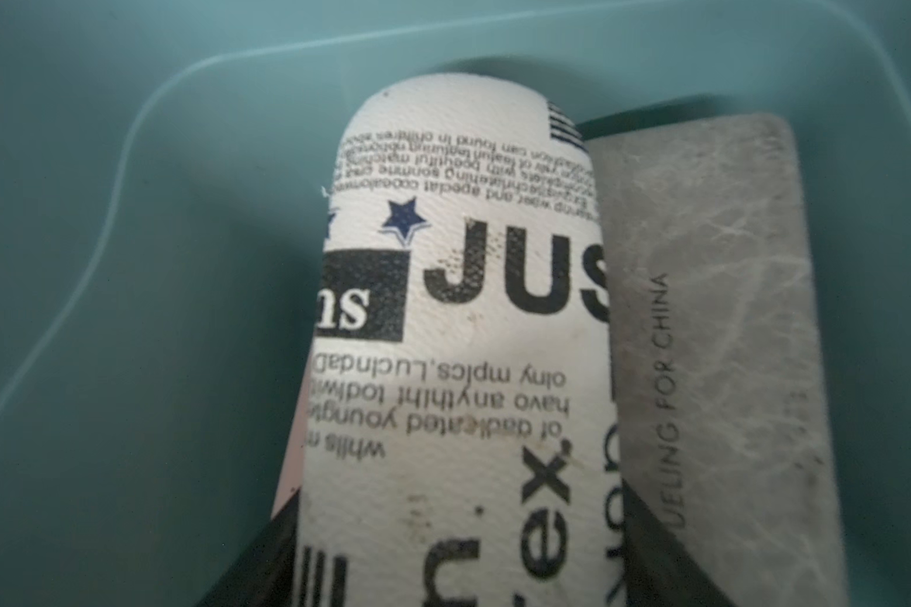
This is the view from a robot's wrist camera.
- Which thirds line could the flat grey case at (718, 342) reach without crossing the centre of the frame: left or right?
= right
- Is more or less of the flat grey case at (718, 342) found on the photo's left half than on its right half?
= less
